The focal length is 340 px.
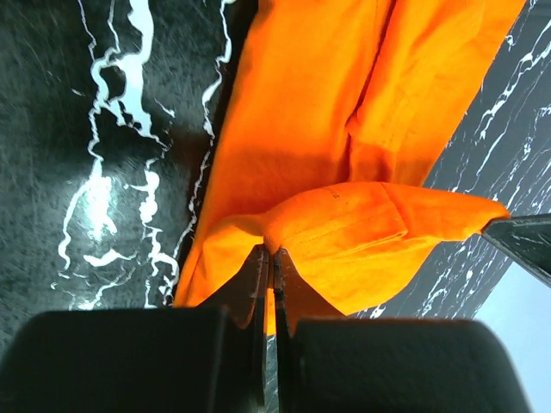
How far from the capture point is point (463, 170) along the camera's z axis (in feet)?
1.103

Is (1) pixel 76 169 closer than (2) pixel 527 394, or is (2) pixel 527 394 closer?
(2) pixel 527 394

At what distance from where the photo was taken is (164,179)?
0.168m

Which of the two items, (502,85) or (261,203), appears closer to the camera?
(261,203)

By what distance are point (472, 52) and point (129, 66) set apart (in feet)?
0.716

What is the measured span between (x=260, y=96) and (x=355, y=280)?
6.23 inches

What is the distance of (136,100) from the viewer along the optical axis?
0.143 meters

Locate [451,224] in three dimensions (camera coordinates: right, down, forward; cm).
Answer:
(11.4, 0.9, 21.8)

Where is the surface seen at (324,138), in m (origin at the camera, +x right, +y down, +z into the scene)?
(0.028, -0.042, 0.197)

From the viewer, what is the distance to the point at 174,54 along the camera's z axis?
0.142 m

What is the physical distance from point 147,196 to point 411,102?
17.1cm

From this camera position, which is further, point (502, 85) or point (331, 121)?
point (502, 85)

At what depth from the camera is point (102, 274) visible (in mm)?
175

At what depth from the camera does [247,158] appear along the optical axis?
0.180 m

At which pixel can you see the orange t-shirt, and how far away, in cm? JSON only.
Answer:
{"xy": [345, 129], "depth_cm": 20.2}

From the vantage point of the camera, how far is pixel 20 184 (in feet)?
0.444

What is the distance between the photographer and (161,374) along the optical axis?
2.9 cm

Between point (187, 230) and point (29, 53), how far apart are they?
0.347 feet
